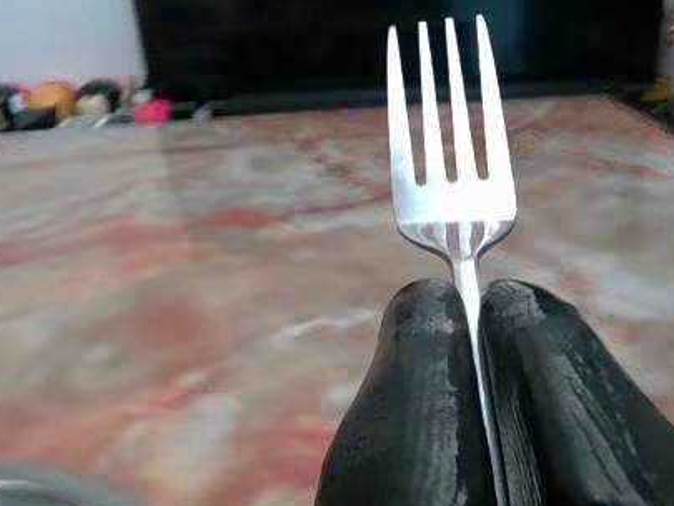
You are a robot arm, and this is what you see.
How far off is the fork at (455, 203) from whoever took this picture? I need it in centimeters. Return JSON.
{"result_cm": 12.4}
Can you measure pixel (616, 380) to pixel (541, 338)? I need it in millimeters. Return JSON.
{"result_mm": 10}
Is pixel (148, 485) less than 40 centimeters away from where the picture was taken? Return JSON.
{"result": true}
